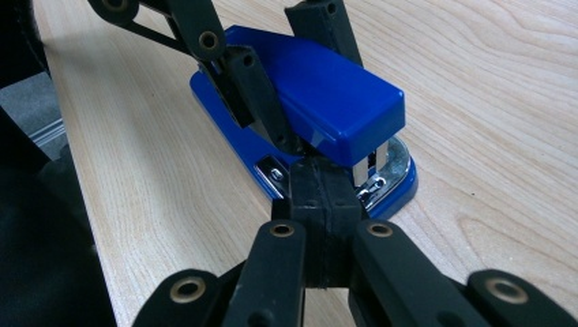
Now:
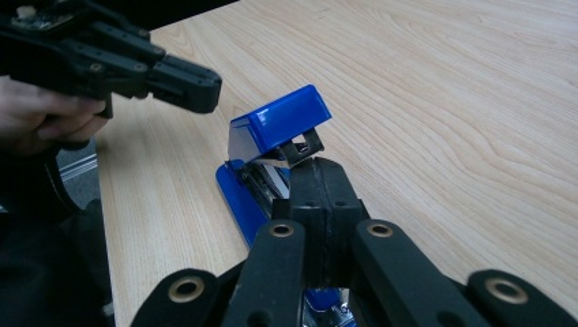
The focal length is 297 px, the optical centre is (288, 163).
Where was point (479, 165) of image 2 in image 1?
[501, 41]
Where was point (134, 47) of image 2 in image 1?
moved
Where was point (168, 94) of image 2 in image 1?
moved
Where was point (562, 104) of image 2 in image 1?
out of view
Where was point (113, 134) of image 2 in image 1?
[68, 57]
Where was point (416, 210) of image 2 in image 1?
[431, 95]
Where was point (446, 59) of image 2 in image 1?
out of view
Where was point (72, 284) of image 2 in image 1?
[50, 222]
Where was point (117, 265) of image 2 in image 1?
[91, 190]
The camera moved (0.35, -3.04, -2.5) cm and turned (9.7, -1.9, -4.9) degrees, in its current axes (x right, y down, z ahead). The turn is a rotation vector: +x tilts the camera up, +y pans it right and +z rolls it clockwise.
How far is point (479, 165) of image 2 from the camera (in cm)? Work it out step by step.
Match in image 1: (501, 41)
Lens distortion: small
Without the rotation = (501, 41) rotated by (-9.7, 1.9, 4.9) degrees = (513, 112)
Disparity in y = 112 - 165 = -53 px
Pixels from centre = 112 - 163 = -51 px
Depth = (focal length * move down - pixels from centre * move ahead) / disparity = (297 * (-3.04) - (-51) * (-2.5)) / (-53) = (-902.88 - 127.5) / (-53) = -1030.38 / (-53) = 19.4 cm
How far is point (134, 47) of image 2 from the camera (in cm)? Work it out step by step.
Match in image 1: it moved, so can't triangulate
Depth: about 19.1 cm
